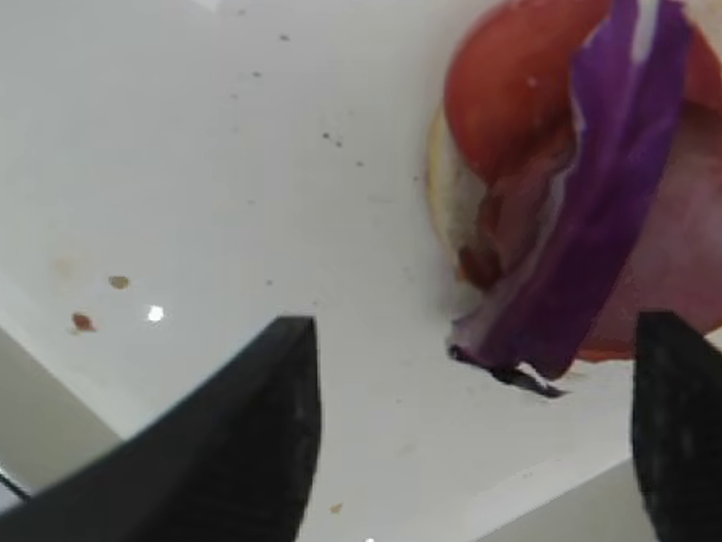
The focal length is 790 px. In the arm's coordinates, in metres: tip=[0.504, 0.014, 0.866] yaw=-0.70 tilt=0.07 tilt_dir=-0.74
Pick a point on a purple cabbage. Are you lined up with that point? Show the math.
Purple cabbage: pixel (533, 319)
Going straight down, the gripper lands at: (455, 221)
Offset right in the picture ≈ 0.015 m
Offset up in the picture ≈ -0.016 m
Picture right, in the arm's axes = (cos(yaw), sin(yaw)) = (cos(-0.70), sin(-0.70)) = (0.765, -0.644)
Picture up, in the arm's axes = (-sin(yaw), cos(yaw)) = (0.644, 0.765)
Move = offset right * picture right + offset up * picture up = 0.015 * (0.765, -0.644) + (-0.016) * (0.644, 0.765) = (0.001, -0.022) m
Target = tip + move = (0.504, 0.014) + (0.001, -0.022) = (0.505, -0.008) m
Distance to move = sqrt(0.001^2 + (-0.022)^2) = 0.022 m
Lined up (within 0.02 m)? 0.022 >= 0.02, so no
